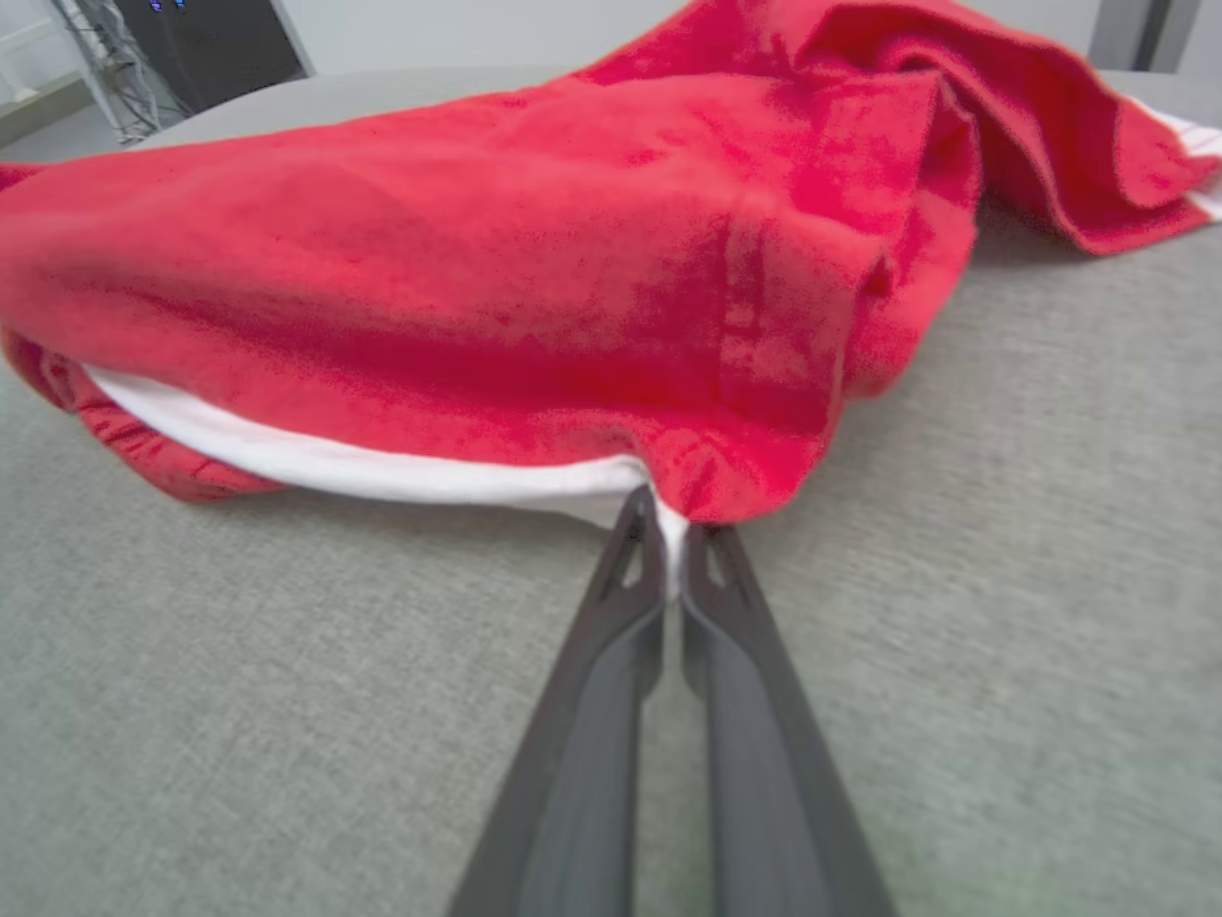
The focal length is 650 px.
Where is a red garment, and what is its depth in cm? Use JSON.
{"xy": [609, 261], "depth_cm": 10.6}
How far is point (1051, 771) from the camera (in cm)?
8.7
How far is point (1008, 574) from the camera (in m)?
0.106
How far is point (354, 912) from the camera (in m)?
0.090
